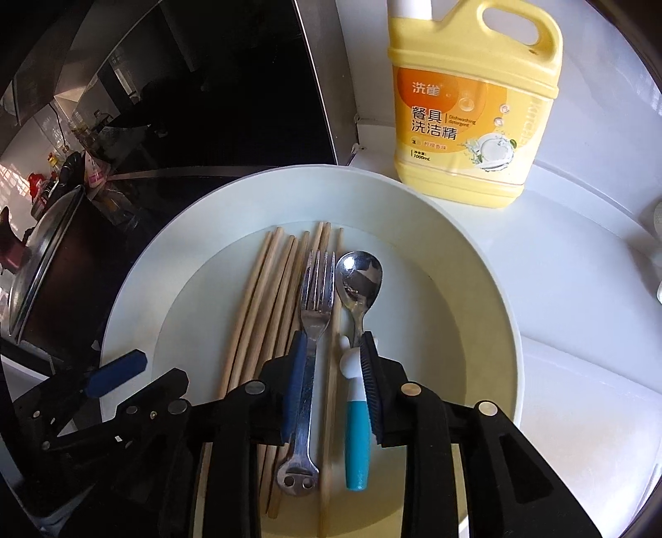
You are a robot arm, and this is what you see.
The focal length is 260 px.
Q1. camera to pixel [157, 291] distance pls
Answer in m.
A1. 0.198 meters

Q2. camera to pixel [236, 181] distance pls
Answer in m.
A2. 0.187 meters

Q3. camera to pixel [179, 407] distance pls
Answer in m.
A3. 0.062 meters

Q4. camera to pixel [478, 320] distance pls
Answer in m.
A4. 0.133 meters

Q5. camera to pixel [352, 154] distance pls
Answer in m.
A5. 0.296 meters

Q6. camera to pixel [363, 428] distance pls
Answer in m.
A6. 0.130 meters

